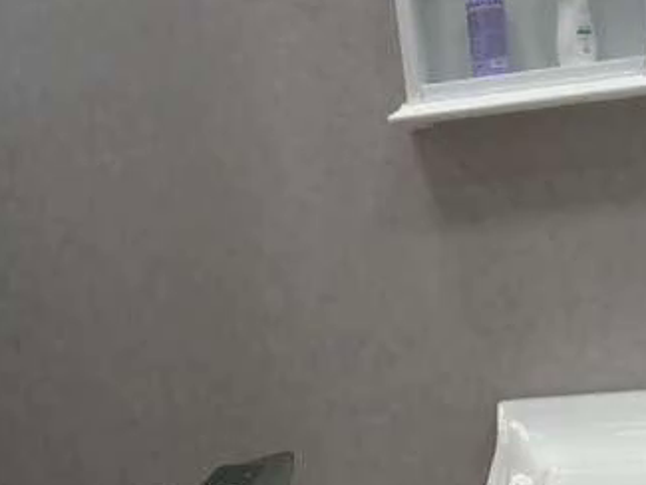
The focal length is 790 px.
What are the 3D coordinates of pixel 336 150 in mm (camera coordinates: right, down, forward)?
(15, -86, 745)

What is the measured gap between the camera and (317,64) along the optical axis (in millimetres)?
741

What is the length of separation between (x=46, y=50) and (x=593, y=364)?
0.612 m

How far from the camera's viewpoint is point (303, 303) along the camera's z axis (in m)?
0.775

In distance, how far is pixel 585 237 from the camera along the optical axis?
0.686 m

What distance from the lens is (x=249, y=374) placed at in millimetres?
802

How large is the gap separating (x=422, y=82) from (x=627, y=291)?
263mm

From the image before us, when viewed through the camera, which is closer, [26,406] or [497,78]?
[497,78]

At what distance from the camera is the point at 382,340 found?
2.476 feet

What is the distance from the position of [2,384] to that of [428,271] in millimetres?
485

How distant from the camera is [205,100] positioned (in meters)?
0.778

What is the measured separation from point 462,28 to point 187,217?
12.67 inches

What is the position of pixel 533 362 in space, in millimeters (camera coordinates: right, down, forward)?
(199, 113, 713)

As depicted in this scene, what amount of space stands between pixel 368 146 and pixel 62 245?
1.111ft

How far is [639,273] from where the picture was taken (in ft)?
2.217

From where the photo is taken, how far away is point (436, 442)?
0.752 m

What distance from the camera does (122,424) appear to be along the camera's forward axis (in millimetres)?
853

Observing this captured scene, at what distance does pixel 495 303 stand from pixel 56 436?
1.635 feet

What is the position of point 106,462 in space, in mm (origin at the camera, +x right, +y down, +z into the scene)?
(-229, 237, 865)
